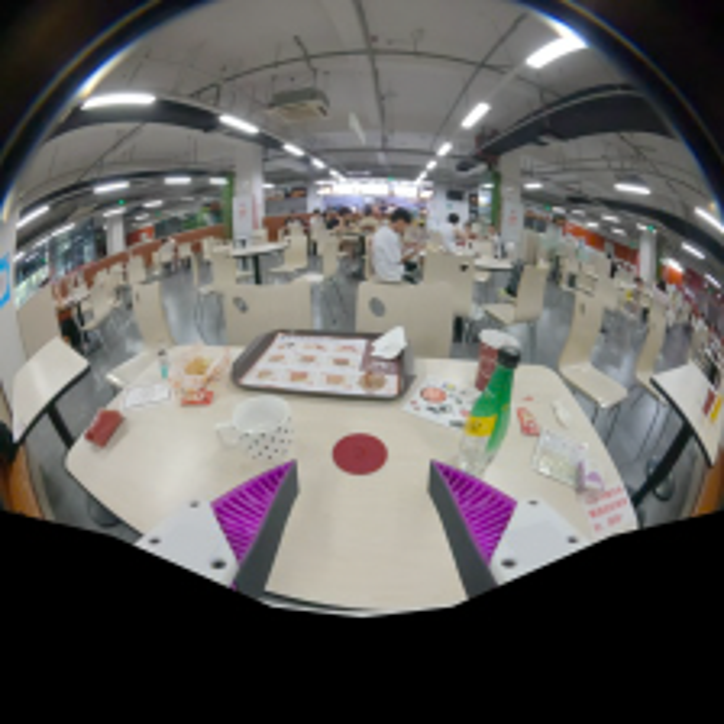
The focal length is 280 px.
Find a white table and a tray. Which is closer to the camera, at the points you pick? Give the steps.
White table: at (324, 518), depth ≈ 33.2 cm
Tray: at (318, 363), depth ≈ 67.0 cm
Compare the depths: 33.2 < 67.0
Closer: white table
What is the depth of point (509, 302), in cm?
229.4
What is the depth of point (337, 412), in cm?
53.0
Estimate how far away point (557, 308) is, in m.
3.505
